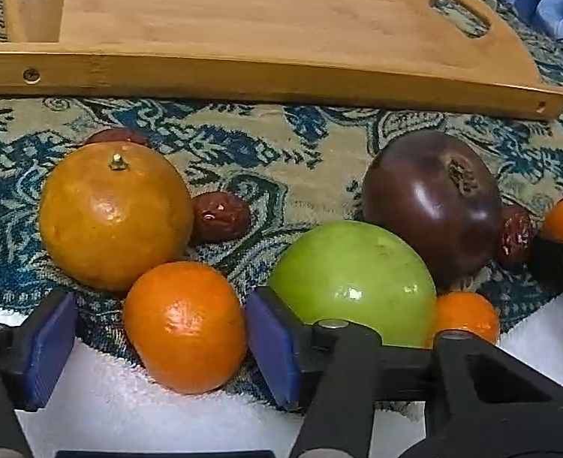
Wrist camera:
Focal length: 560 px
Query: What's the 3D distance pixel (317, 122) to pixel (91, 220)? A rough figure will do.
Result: 0.16 m
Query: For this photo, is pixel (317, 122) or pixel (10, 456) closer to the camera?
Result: Pixel (10, 456)
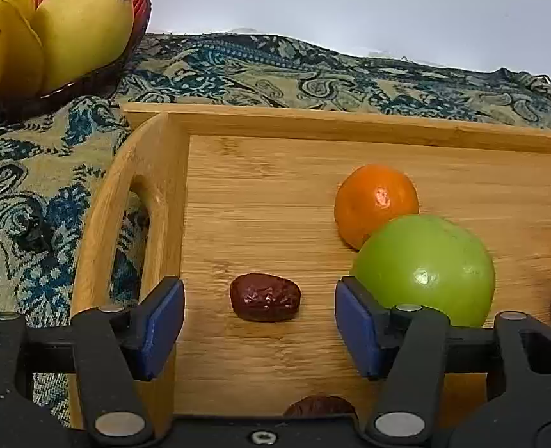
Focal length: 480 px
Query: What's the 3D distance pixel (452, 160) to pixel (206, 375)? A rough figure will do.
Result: 0.23 m
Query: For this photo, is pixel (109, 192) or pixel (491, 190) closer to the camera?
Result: Pixel (109, 192)
